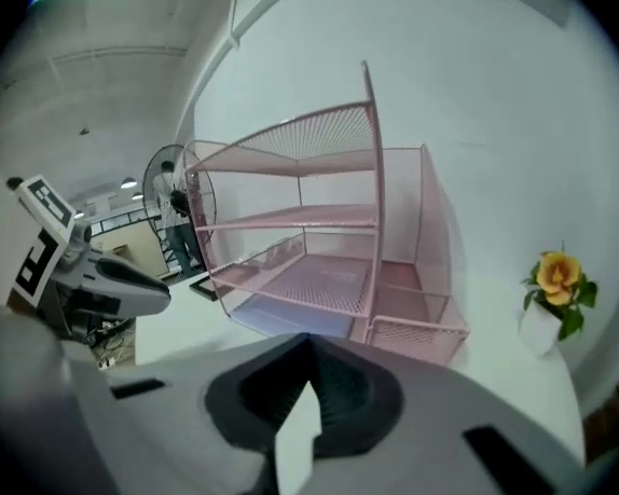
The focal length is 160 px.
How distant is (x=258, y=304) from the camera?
28.7 cm

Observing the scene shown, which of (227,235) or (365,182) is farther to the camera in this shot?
(227,235)

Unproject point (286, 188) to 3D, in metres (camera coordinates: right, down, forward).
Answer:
(-0.097, -0.249, 0.661)

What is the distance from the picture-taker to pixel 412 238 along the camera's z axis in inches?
14.20

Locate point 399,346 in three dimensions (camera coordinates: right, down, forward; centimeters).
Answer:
(8.6, 9.5, 12.8)

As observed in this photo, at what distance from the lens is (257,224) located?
0.504ft

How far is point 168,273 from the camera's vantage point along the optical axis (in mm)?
2215

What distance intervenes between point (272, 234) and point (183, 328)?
61.7 centimetres

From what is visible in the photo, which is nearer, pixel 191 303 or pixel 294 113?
pixel 191 303

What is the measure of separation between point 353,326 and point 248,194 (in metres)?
0.878

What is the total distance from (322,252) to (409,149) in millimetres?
347

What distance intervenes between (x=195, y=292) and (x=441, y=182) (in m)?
0.644

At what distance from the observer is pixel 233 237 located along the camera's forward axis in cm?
116.4

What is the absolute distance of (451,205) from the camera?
0.308 meters

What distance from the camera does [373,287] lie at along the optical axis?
12.1 cm

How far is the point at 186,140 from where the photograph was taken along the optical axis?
6.317ft

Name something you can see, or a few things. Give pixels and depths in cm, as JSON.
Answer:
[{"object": "notebook", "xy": [290, 314], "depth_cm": 25.6}]

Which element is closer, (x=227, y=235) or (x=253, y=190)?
(x=253, y=190)
